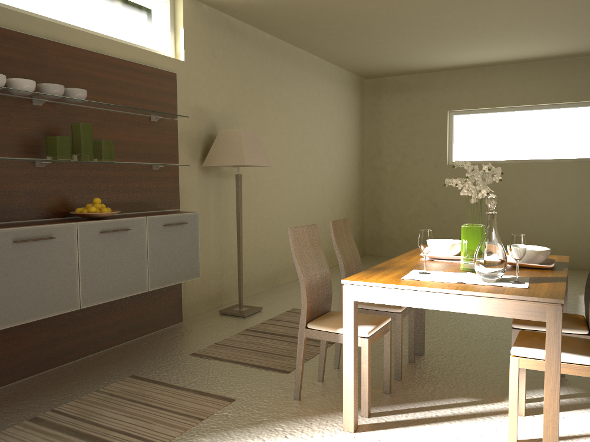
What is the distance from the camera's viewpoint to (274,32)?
6004mm

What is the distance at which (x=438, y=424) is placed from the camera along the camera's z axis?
2763mm

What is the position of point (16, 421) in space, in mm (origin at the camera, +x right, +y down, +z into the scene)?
(-1507, 1089, 2831)

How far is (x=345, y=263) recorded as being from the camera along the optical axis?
3.55 m

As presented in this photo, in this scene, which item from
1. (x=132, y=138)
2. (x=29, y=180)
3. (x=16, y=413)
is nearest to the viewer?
(x=16, y=413)

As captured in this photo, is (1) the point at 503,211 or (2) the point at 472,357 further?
(1) the point at 503,211

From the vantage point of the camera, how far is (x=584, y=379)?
3355 mm

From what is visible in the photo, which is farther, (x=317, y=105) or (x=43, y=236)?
(x=317, y=105)

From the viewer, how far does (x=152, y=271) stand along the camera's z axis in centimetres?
398

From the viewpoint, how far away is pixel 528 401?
3.03 metres

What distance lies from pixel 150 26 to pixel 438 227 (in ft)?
18.1

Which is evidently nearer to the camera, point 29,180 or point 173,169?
point 29,180

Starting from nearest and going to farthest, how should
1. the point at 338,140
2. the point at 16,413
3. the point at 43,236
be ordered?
1. the point at 16,413
2. the point at 43,236
3. the point at 338,140

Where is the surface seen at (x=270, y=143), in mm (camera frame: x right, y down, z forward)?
(-285, -911, 6169)

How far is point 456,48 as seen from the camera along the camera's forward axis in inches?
267

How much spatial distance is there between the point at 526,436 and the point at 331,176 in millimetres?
5409

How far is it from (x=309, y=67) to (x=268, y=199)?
2.04 metres

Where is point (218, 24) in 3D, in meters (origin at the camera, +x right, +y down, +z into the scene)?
(-0.76, -1.96, 5.22)

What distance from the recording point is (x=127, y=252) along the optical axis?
3747mm

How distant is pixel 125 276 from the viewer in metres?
3.73

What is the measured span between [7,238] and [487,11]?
482 centimetres

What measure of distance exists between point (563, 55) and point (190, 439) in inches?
278

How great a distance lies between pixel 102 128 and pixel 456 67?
19.0 ft
